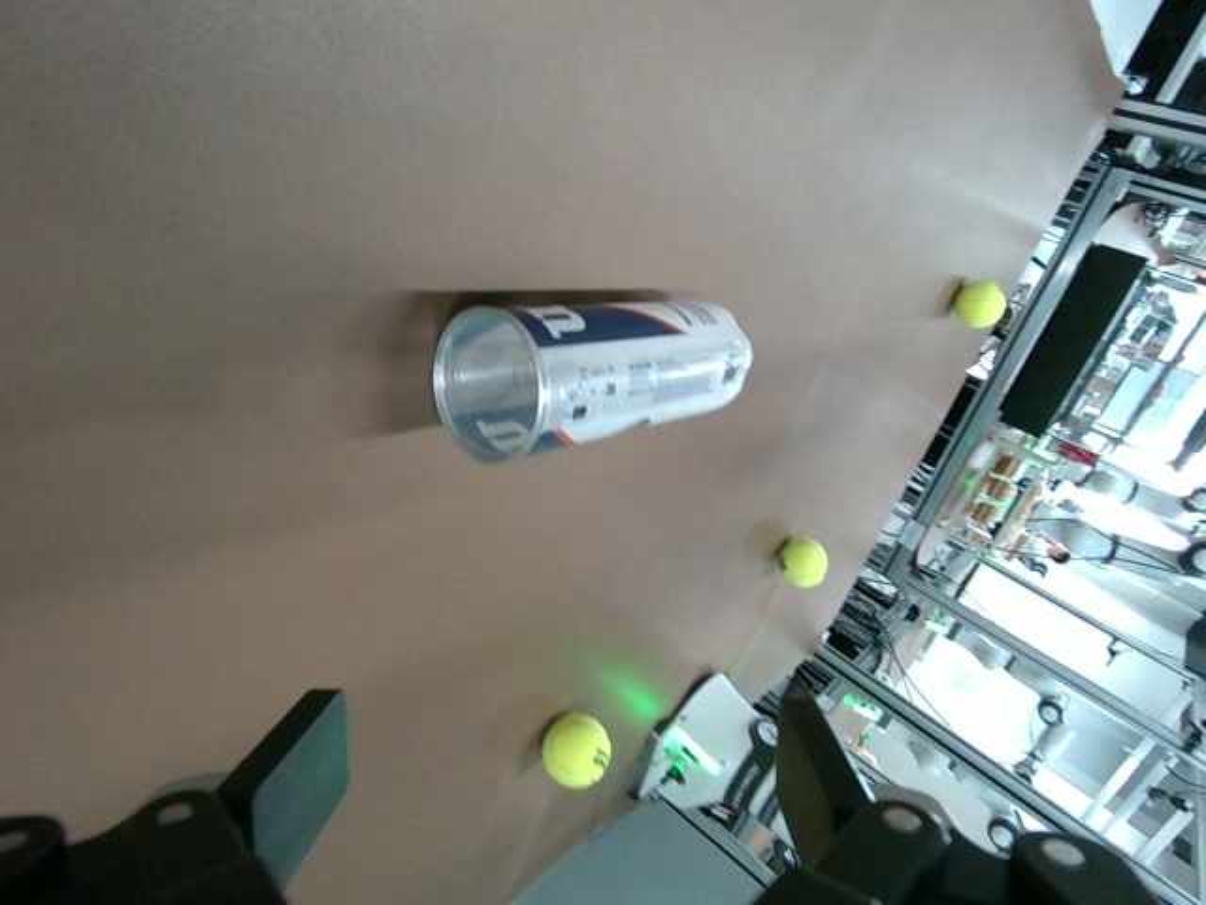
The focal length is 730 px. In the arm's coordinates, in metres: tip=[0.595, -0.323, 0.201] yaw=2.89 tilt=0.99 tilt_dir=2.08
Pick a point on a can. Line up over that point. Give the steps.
Can: pixel (530, 381)
Where the gripper would land: (173, 374)
Error right in the image ≈ 0.124 m
Error up in the image ≈ -0.044 m
Image right, in the arm's axes = (cos(yaw), sin(yaw)) = (cos(2.89), sin(2.89)) = (-0.969, 0.249)
Image up, in the arm's axes = (-sin(yaw), cos(yaw)) = (-0.249, -0.969)
Move = error right × image right + error up × image up = 0.124 × (-0.969, 0.249) + (-0.044) × (-0.249, -0.969) = (-0.109, 0.074) m
Target = tip + move = (0.595, -0.323) + (-0.109, 0.074) = (0.486, -0.249) m
Length of the move = √((-0.109)² + 0.074²) = 0.132 m
Lined up to begin with (within 0.02 m)? 0.132 ≥ 0.02, so no
